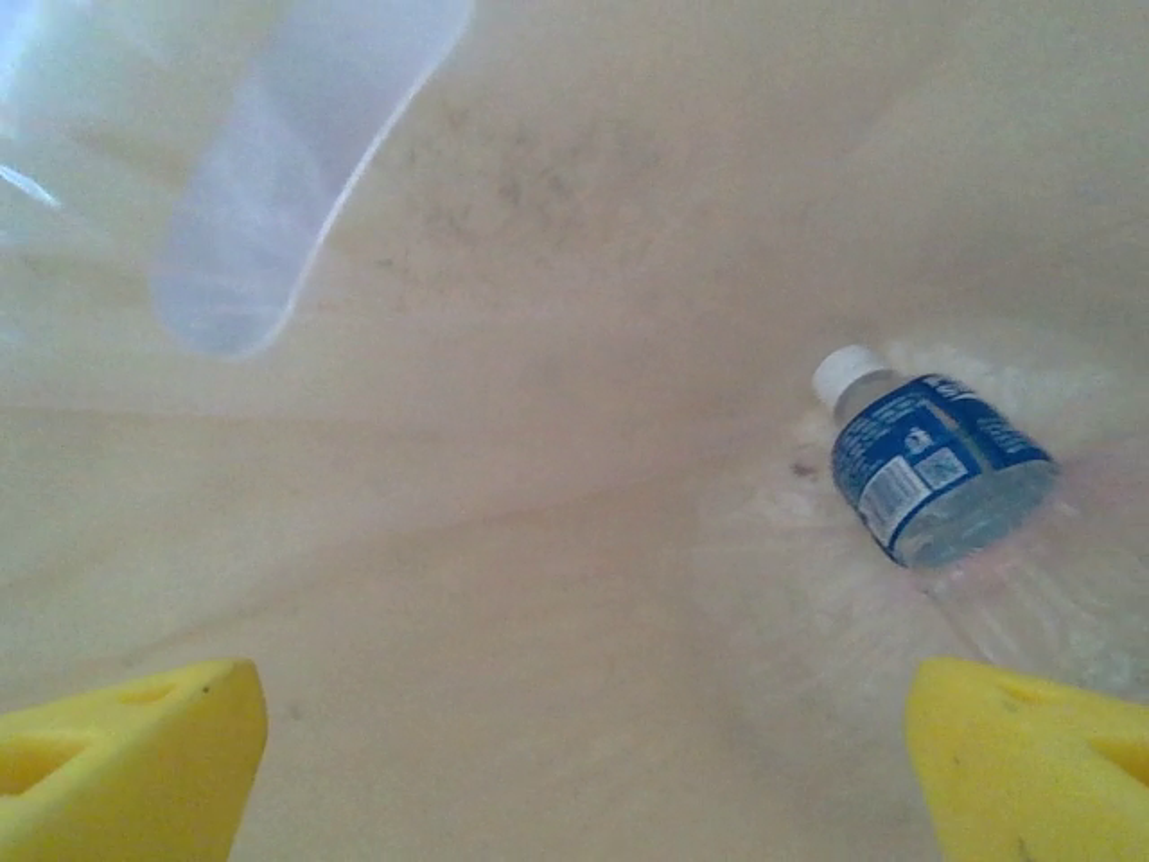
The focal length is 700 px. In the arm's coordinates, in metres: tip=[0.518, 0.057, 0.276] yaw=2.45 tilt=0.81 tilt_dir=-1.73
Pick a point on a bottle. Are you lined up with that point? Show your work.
Bottle: at (1015, 543)
Going straight down, the gripper lands at: (843, 614)
Error right in the picture ≈ 0.065 m
Error up in the picture ≈ 0.028 m
Picture right, in the arm's axes = (cos(yaw), sin(yaw)) = (cos(2.45), sin(2.45)) = (-0.770, 0.638)
Picture up, in the arm's axes = (-sin(yaw), cos(yaw)) = (-0.638, -0.770)
Move = error right · picture right + error up · picture up = 0.065 · (-0.770, 0.638) + 0.028 · (-0.638, -0.770) = (-0.068, 0.020) m
Goal = tip + move = (0.518, 0.057) + (-0.068, 0.020) = (0.450, 0.077) m
Length of the move = √((-0.068)² + 0.020²) = 0.071 m
Lined up (within 0.02 m)? 0.071 ≥ 0.02, so no
